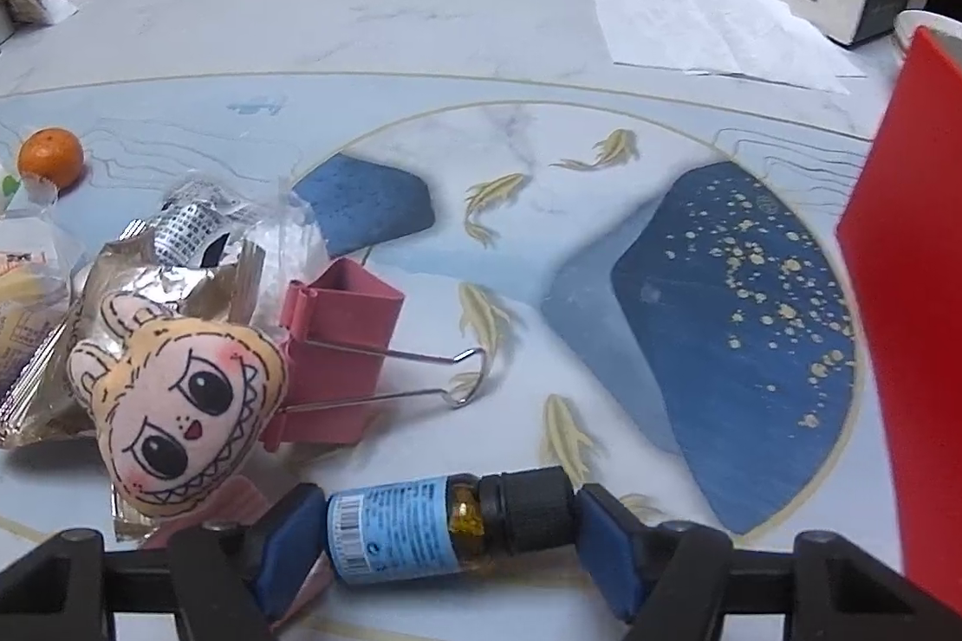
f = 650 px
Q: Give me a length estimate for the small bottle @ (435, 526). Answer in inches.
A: 2.1 inches
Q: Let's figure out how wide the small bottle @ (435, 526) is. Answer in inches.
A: 0.9 inches
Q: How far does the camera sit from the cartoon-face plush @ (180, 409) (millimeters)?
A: 139 millimeters
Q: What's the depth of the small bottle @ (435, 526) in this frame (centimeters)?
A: 13.6 centimeters
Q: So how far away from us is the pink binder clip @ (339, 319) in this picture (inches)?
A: 6.7 inches
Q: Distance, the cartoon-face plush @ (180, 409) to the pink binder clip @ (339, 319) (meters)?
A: 0.049 meters
